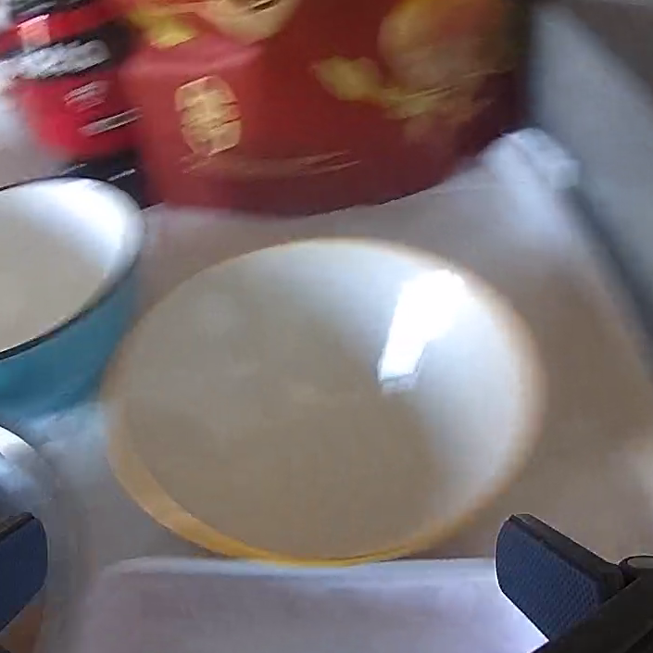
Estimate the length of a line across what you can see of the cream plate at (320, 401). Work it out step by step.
Real size ≈ 15.8 cm
Opposite edges: (109, 416), (541, 387)
Size in pixels = sqrt((541 - 109)^2 + (416 - 387)^2) = 433 px
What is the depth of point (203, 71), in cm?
35.3
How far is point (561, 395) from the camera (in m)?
0.296
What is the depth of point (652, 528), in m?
0.231
